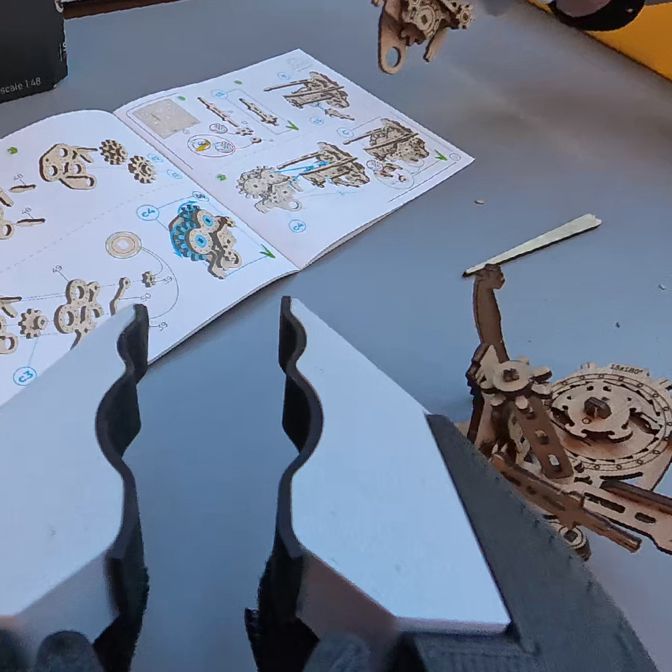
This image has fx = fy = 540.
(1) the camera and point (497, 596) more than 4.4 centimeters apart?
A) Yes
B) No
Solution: A)
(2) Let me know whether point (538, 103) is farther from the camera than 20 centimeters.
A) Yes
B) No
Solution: A)
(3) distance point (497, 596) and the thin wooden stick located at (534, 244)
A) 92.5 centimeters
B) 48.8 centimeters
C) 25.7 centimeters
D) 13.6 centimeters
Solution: C)
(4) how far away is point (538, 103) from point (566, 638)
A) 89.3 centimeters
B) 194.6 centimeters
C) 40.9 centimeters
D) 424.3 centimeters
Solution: C)
